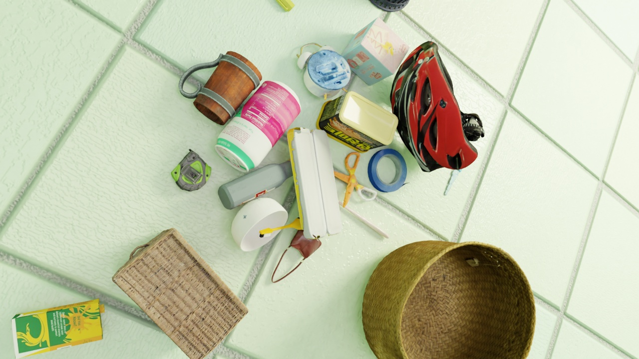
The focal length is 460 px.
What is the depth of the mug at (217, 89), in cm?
82.2
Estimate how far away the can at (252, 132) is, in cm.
83.6
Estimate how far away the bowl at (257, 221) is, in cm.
82.1
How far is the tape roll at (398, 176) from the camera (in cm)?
98.8
